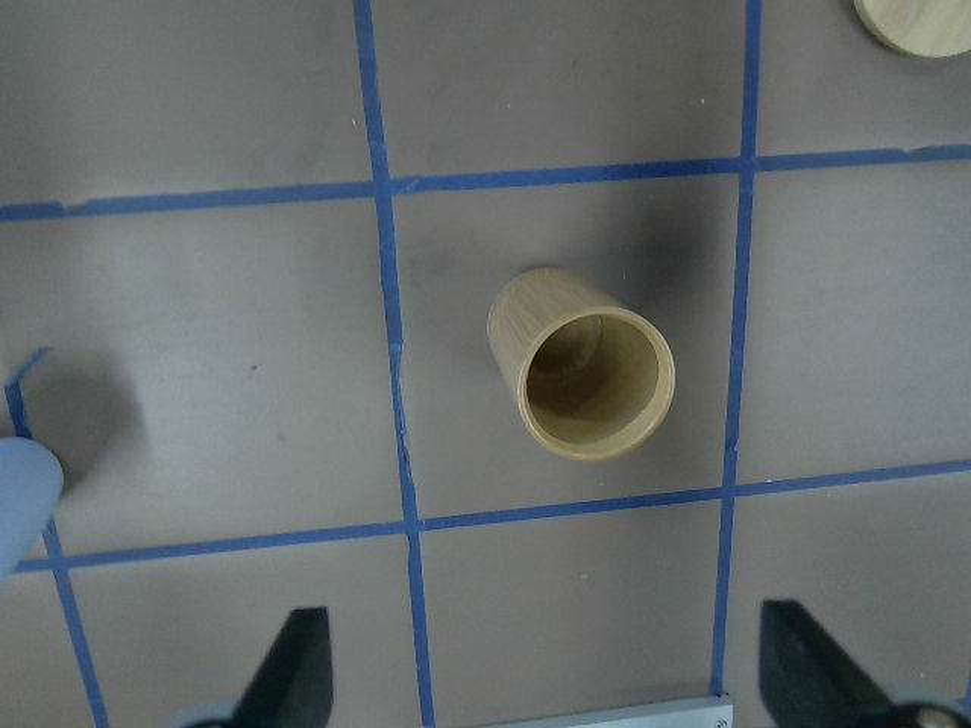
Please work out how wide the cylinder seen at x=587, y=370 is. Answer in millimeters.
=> 80
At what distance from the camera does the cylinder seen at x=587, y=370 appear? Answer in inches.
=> 18.4
